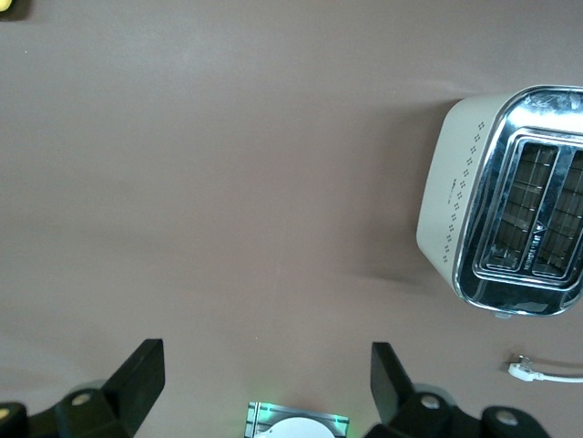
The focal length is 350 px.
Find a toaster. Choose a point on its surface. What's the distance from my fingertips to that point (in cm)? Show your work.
Where the fingertips would meet: at (270, 349), depth ≈ 16.4 cm
Toaster: at (501, 227), depth ≈ 41.2 cm
Ahead = object depth - fingertip depth = 41.2 - 16.4 = 24.8 cm
Right of the fingertips ≈ 25.5 cm
Down from the fingertips ≈ -5.1 cm
Straight-line distance = sqrt(ahead^2 + right^2 + down^2) = sqrt(24.8^2 + 25.5^2 + (-5.1)^2) = 35.9 cm
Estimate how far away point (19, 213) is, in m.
0.60
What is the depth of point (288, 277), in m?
0.61
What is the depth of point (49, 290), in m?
0.64
